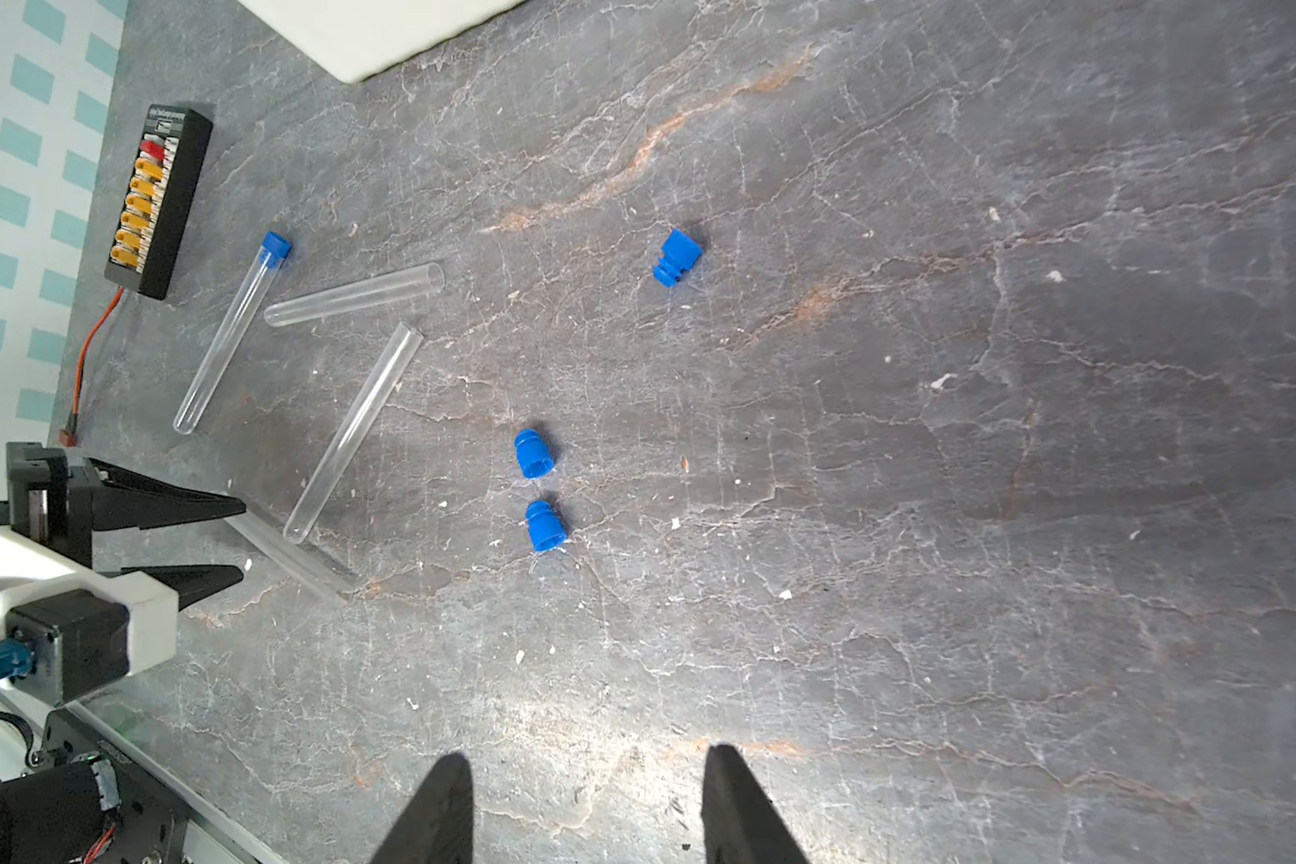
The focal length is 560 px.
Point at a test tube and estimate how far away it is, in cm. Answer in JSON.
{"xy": [275, 250], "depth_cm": 38.7}
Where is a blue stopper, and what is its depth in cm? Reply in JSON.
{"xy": [545, 529], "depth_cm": 26.4}
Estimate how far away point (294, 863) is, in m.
0.336
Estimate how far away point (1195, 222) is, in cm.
18.1
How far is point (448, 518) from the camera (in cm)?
30.8
